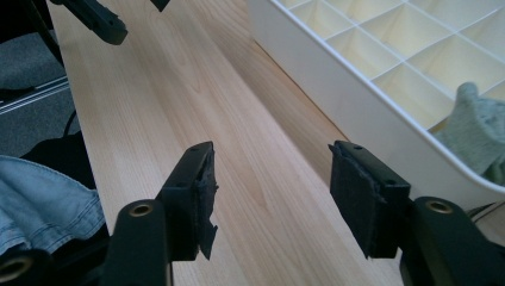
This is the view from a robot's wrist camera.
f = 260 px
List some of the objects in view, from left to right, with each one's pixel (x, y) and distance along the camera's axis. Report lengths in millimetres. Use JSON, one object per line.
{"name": "white plastic compartment box", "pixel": [385, 73], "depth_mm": 211}
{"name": "grey-green sock", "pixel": [474, 130], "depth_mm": 154}

